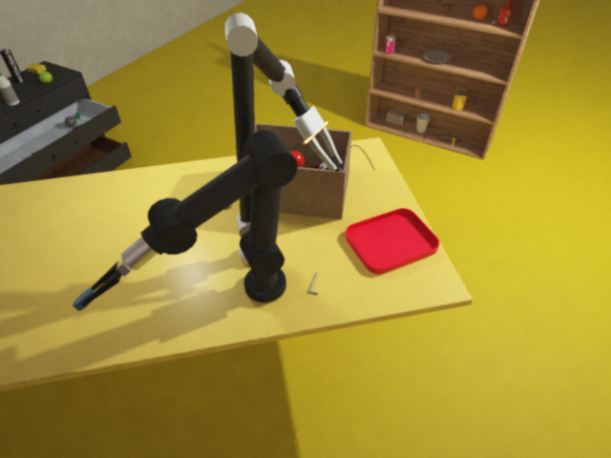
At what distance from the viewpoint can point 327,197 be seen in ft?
5.32

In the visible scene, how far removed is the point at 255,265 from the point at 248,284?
16.2 cm

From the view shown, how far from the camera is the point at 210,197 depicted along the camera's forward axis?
3.672 feet

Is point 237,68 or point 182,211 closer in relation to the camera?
point 237,68

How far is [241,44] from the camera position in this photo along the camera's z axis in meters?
1.01

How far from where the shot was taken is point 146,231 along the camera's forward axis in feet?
3.76

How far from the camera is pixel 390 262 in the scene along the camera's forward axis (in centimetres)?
152.8

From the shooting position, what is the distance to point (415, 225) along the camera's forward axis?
5.426ft

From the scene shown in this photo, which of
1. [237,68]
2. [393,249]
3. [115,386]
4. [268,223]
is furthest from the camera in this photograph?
[115,386]

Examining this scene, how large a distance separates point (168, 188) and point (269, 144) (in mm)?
870

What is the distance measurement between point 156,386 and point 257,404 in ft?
1.49

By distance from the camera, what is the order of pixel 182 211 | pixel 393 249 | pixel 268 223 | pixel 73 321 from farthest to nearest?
pixel 393 249 → pixel 73 321 → pixel 268 223 → pixel 182 211

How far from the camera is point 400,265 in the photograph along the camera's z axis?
4.955ft

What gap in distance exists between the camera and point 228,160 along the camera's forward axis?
195.0cm

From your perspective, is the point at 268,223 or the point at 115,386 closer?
the point at 268,223

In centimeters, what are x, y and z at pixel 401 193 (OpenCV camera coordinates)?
(38.2, -14.2, 178.8)

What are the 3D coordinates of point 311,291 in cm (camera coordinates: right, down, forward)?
(2.0, 20.0, 144.1)

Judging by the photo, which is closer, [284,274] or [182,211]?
[182,211]

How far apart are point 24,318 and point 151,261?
0.41m

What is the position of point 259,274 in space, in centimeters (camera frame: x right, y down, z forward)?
(-13.6, 13.3, 131.9)

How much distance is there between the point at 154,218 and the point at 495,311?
1.75 meters

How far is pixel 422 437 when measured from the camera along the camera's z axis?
1796 mm

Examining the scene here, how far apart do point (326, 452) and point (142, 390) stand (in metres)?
0.83
